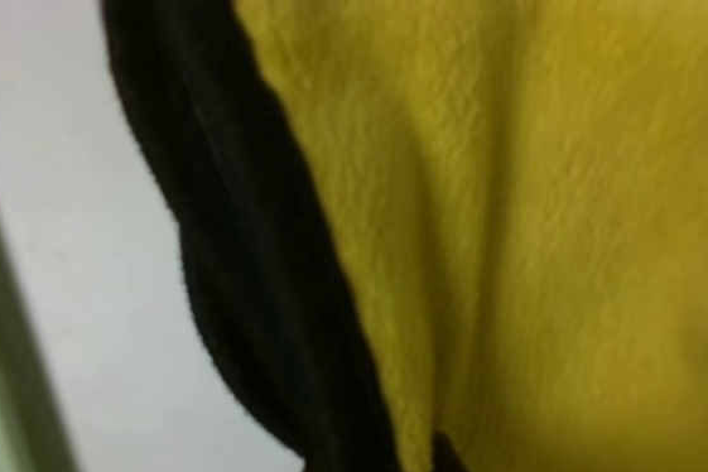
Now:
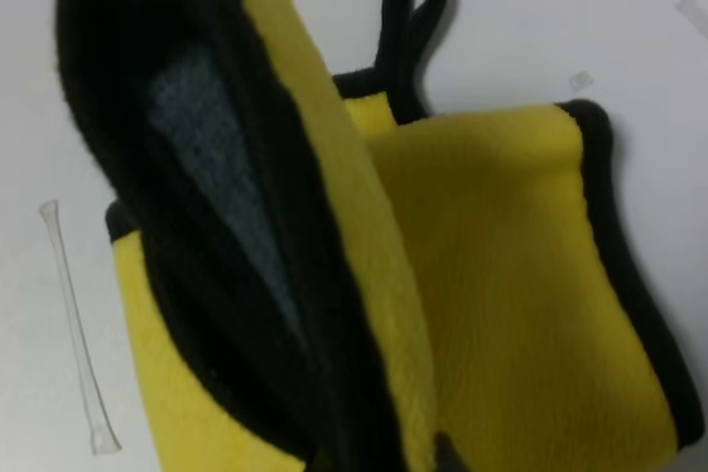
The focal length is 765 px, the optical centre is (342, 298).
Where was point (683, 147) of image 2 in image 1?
out of view
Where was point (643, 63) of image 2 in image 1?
out of view
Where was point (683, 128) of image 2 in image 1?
out of view
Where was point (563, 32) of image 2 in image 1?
out of view
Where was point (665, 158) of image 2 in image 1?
out of view
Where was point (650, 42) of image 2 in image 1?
out of view
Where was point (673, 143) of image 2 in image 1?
out of view
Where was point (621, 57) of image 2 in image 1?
out of view
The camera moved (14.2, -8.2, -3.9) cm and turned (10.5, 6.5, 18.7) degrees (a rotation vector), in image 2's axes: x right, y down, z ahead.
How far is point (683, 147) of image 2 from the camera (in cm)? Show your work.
In image 1: out of view, so can't triangulate
Estimated depth ≈ 26.1 cm
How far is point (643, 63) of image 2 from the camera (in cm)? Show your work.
In image 1: out of view, so can't triangulate
Estimated depth ≈ 27.0 cm
